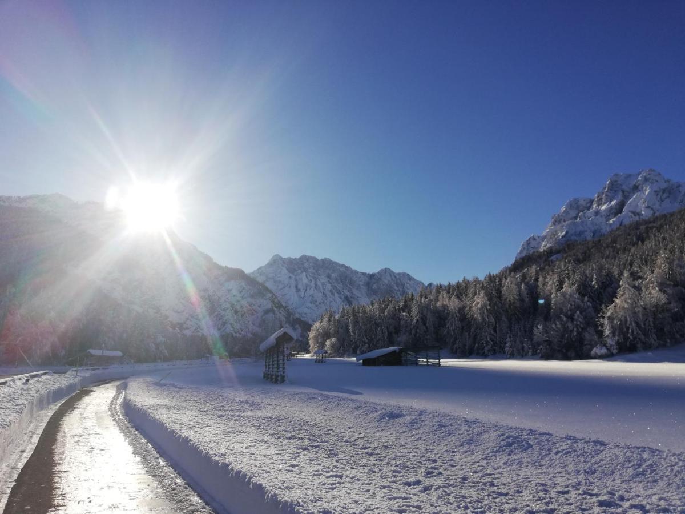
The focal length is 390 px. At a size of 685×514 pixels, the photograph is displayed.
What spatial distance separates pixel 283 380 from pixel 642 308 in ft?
151

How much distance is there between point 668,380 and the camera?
20.3 metres

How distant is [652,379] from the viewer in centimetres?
2083

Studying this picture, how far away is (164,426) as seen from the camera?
1284cm

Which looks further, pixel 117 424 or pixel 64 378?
pixel 64 378

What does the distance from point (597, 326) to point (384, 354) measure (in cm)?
3135

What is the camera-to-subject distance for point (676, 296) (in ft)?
169

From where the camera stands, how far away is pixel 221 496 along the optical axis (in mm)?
7859

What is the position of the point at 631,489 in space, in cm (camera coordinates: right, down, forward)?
(474, 381, 639)

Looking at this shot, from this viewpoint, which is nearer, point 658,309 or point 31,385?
point 31,385

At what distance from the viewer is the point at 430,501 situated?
623 centimetres

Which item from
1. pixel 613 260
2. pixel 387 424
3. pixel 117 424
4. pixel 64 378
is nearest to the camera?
pixel 387 424

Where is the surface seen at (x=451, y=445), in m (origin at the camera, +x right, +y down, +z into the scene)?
(2.64, 4.58, 9.46)

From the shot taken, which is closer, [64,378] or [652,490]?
[652,490]

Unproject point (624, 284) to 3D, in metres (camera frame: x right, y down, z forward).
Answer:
(37.23, 3.58, 51.38)

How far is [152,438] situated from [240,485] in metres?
8.12

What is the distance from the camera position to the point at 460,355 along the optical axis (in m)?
72.8

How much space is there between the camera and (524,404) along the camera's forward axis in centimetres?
1430

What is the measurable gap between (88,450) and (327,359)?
6585 centimetres

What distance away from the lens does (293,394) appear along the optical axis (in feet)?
67.0

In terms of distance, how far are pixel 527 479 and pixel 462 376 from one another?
22.3 metres

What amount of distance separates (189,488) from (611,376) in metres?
24.7

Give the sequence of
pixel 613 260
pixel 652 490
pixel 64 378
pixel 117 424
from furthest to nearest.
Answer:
1. pixel 613 260
2. pixel 64 378
3. pixel 117 424
4. pixel 652 490
